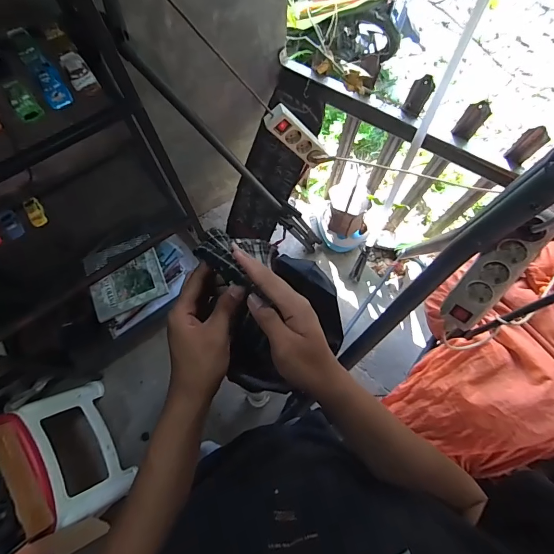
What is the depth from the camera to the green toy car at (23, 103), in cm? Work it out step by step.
Opposite edges: (9, 81), (35, 120)
Actual span across the line of sight: about 7.2 cm
Span in pixels = sqrt((35 - 9)^2 + (120 - 81)^2) = 47 px
Focal length: about 360 px
Depth = focal length * actual span / span in pixels = 360 * 7.2 / 47 = 55.1 cm
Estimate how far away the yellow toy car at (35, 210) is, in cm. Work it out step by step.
Opposite edges: (29, 198), (42, 227)
Actual span across the line of sight: about 8.0 cm
Span in pixels = sqrt((42 - 29)^2 + (227 - 198)^2) = 32 px
Depth = focal length * actual span / span in pixels = 360 * 8.0 / 32 = 90.0 cm
